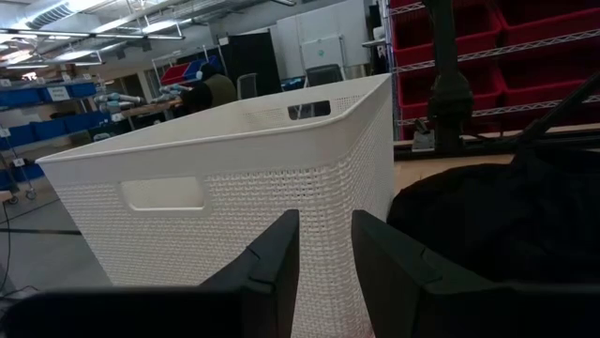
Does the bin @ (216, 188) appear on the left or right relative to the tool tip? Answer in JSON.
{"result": "left"}
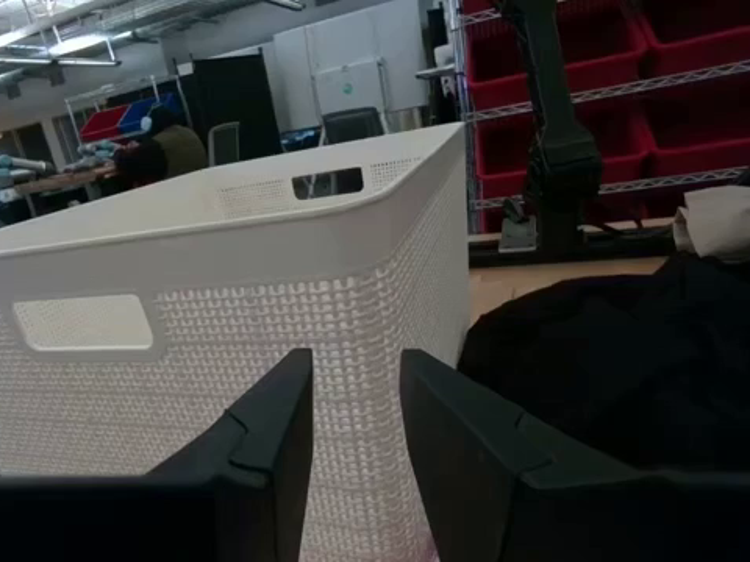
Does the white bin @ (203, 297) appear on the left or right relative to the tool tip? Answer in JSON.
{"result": "left"}
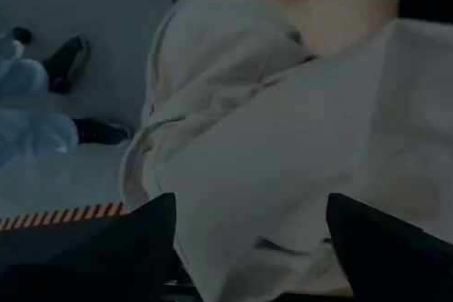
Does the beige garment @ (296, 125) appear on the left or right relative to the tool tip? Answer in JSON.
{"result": "right"}
